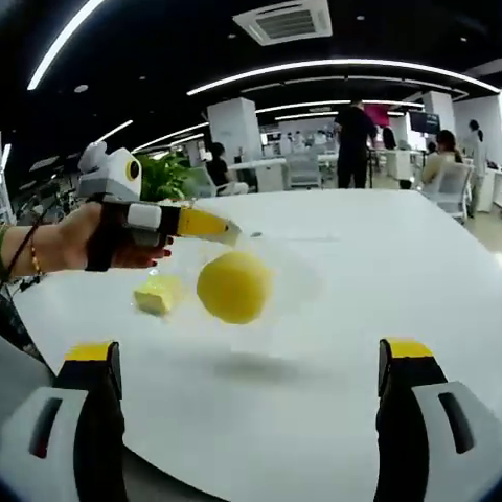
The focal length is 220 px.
Input: When handing tools across in bottom-to-top image order, which of the translucent yellow silicone block at column 156, row 297 or the potted plant passes over last? Format: JSON
Output: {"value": "the potted plant"}
Input: Split the photo with one vertical cut so the round yellow silicone block at column 234, row 282 and the translucent yellow silicone block at column 156, row 297 land in different parts: is the translucent yellow silicone block at column 156, row 297 in the right or left part? Format: JSON
Output: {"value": "left"}
Input: If the robot collected items in top-down order as shown in the photo, which of the translucent yellow silicone block at column 156, row 297 or the potted plant would be collected earlier? Format: JSON
Output: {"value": "the potted plant"}
Input: Towing the round yellow silicone block at column 234, row 282 and the potted plant away from the lens together, is the potted plant the trailing one? Format: JSON
Output: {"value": "no"}
Input: Would choosing the round yellow silicone block at column 234, row 282 be an error if the request was for whichever of the round yellow silicone block at column 234, row 282 and the translucent yellow silicone block at column 156, row 297 is further left in the image? Format: JSON
Output: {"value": "yes"}
Input: If the true camera distance of the round yellow silicone block at column 234, row 282 were mistakenly recorded as the distance of the potted plant, would the recorded value for the potted plant be too low or too high? Format: JSON
Output: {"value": "too low"}
